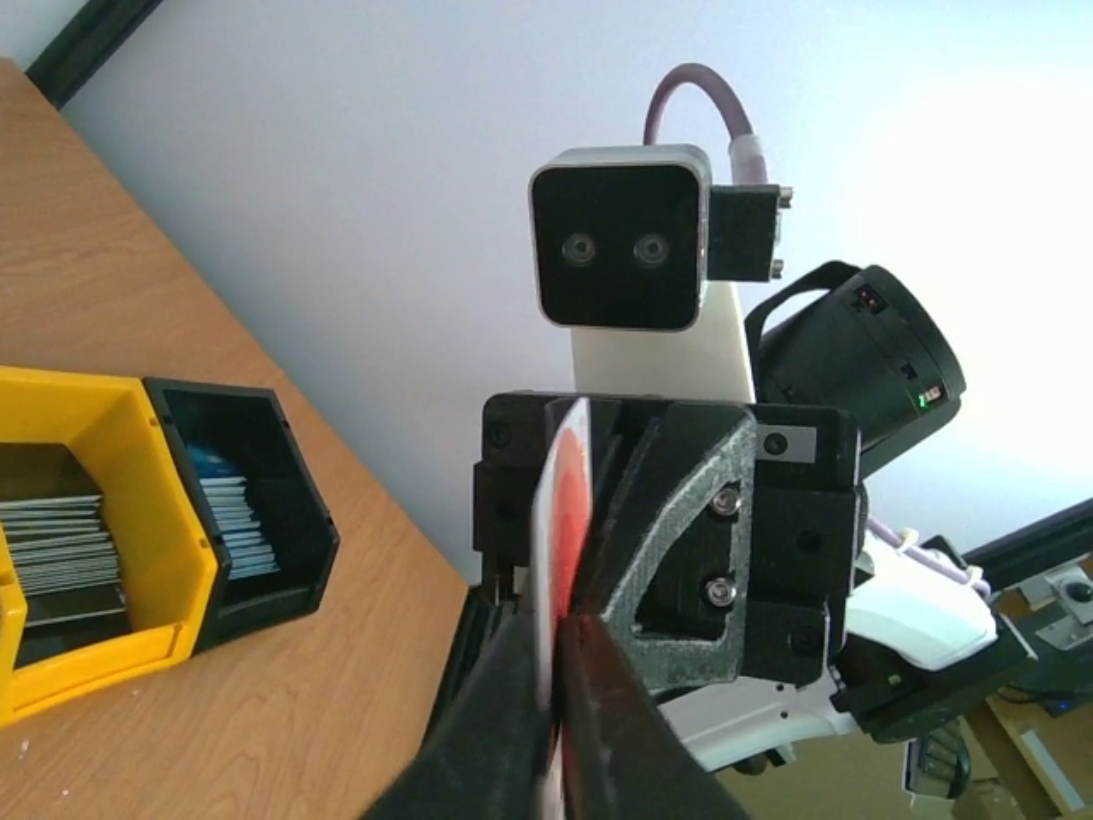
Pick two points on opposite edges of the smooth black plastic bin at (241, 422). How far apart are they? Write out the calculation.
Actual size ≈ 17.9 cm
Edges: (227, 387), (272, 623)
Size in pixels = √((272 - 227)² + (623 - 387)²) = 240 px
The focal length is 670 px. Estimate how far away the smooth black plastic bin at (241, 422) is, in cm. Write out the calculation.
Depth = focal length × actual size / size in pixels = 670 × 17.9 / 240 = 50.0 cm
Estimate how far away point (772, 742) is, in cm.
47.2
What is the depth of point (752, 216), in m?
0.157
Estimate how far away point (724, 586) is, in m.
0.152
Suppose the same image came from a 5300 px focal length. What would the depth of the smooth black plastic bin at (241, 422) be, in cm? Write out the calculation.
Depth = focal length × actual size / size in pixels = 5300 × 17.9 / 240 = 395.3 cm
